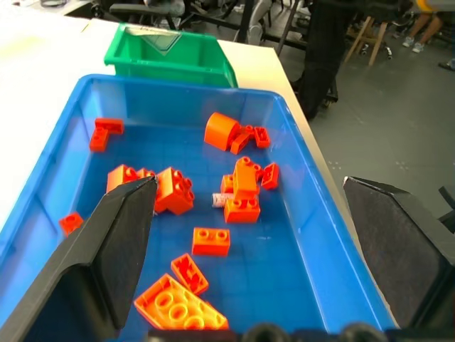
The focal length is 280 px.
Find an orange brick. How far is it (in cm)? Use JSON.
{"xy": [210, 241], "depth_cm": 23.4}
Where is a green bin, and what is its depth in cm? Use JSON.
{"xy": [141, 51], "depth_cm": 42.9}
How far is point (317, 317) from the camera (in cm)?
22.2
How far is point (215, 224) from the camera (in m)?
0.268
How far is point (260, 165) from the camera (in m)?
0.336
